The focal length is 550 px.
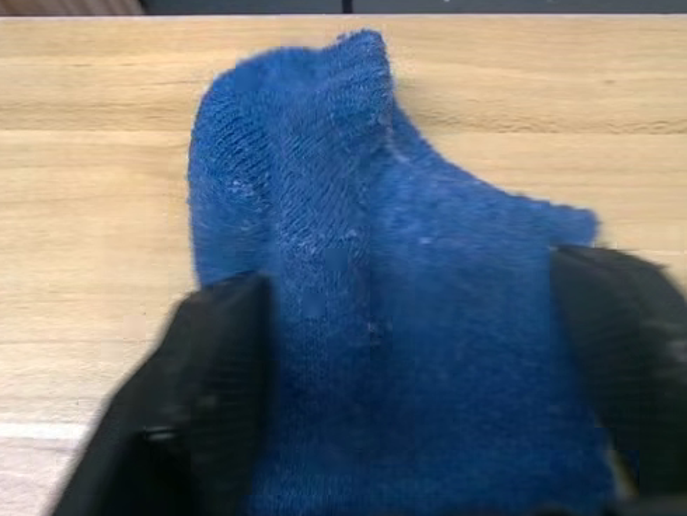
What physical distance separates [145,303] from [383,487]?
6.2 centimetres

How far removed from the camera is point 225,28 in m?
0.150

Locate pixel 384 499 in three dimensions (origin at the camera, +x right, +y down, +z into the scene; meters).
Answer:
(0.007, 0.040, 0.092)

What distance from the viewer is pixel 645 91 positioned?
13.1 cm

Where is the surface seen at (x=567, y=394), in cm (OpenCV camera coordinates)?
(3.9, 2.4, 9.5)

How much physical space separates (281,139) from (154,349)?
0.052 metres

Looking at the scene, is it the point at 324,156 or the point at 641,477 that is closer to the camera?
the point at 641,477

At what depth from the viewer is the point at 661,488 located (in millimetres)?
69

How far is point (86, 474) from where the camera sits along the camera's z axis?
62 millimetres

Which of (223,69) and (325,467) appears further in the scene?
(223,69)

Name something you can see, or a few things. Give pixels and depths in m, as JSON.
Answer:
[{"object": "blue sock", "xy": [384, 334], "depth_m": 0.097}]

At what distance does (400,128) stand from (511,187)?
1.12 inches

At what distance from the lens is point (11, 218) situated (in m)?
0.131

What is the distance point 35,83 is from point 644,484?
161 millimetres

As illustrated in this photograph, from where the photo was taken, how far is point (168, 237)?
0.124 metres

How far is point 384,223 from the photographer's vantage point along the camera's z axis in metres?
0.104

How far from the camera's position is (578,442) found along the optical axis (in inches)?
3.65
